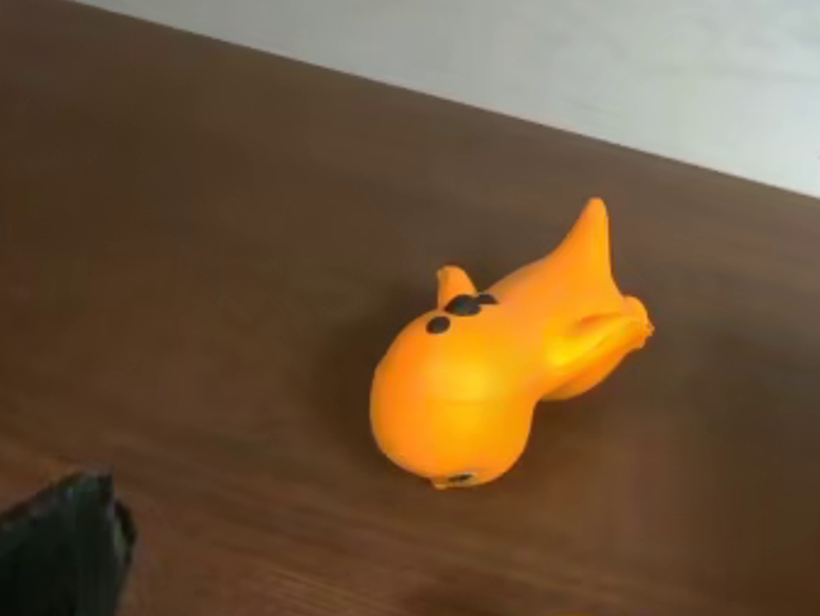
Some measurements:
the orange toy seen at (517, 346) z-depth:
298 millimeters.
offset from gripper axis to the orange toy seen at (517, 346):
Right 4 millimeters, down 98 millimeters.
